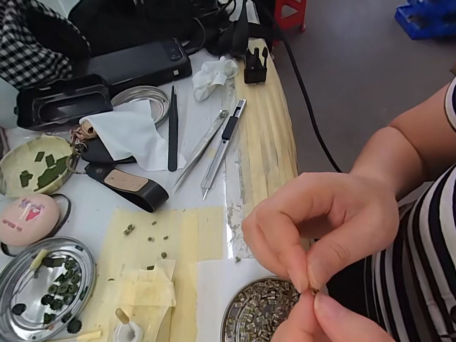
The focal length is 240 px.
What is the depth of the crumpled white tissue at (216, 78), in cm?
32.8
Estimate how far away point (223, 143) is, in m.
0.268
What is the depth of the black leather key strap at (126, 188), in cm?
24.2
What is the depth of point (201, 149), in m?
0.271
